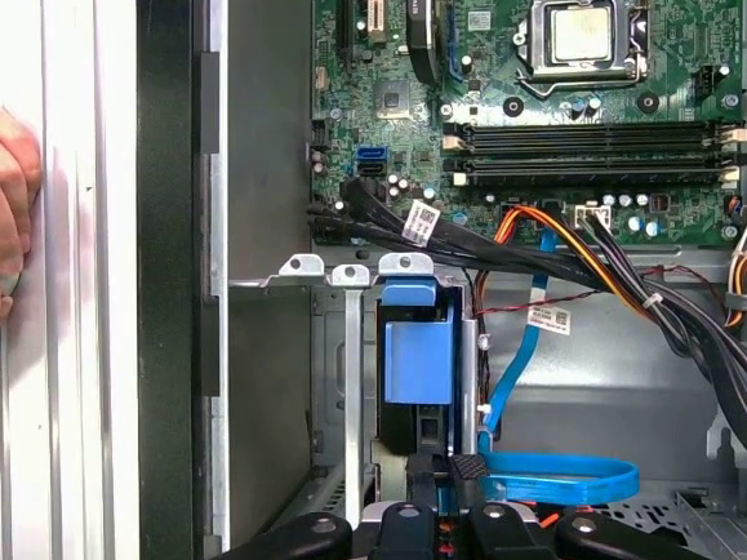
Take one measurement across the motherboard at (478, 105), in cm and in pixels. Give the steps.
Actual size ≈ 24.4 cm
Endpoints: (312, 105), (741, 105)
Size in the image = 741 - 312 = 429 px
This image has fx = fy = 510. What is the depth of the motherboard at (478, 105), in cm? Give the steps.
Distance = focal length * actual size / size in the image = 510 * 24.4 / 429 = 29.0 cm
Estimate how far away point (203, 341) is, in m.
0.159
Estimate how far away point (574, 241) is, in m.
0.244
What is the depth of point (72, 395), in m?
0.356
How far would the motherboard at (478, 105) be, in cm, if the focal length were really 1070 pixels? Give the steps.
Distance = focal length * actual size / size in the image = 1070 * 24.4 / 429 = 60.9 cm
